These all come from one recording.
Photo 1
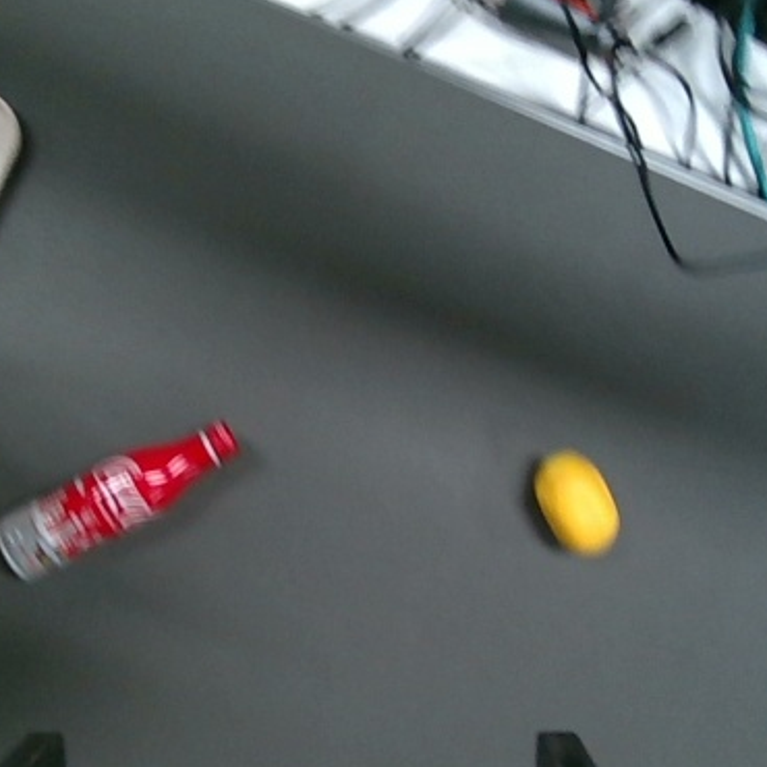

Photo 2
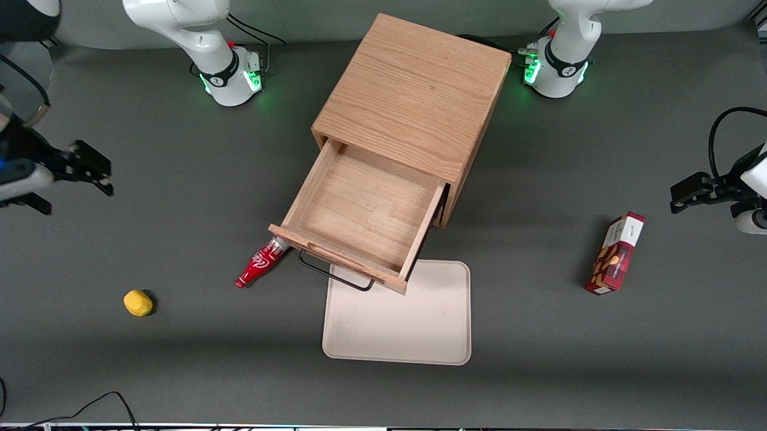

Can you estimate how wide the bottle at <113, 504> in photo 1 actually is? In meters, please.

Measured across, the bottle at <113, 504> in photo 1 comes to 0.05 metres.

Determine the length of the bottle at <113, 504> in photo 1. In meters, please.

The physical length of the bottle at <113, 504> in photo 1 comes to roughly 0.19 metres.

